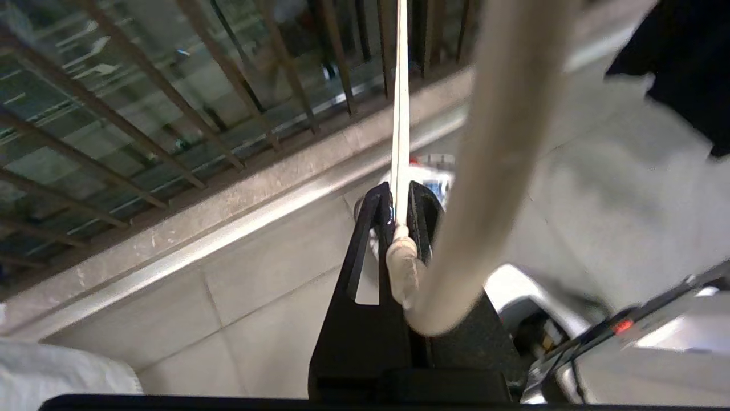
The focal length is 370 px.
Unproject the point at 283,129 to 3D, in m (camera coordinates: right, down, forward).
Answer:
(-0.258, -0.254, 1.168)

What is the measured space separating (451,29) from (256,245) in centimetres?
98.4

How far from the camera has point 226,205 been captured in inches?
47.26

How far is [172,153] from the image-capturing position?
3.391 feet

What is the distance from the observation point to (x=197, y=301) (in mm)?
1335

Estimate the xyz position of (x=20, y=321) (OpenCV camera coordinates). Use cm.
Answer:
(-109.6, 35.3, 117.3)

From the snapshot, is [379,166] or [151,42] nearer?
[151,42]

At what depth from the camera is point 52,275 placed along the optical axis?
1196 mm

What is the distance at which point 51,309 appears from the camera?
3.873 feet

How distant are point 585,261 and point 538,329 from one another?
0.396 metres

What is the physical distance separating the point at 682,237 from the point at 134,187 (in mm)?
1763

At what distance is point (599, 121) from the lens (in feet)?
4.720

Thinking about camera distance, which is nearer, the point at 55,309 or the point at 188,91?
the point at 188,91

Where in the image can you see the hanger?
(400,113)

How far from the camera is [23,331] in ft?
3.982

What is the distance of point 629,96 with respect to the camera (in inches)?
57.14

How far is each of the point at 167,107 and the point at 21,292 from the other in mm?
868

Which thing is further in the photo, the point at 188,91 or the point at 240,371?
the point at 240,371
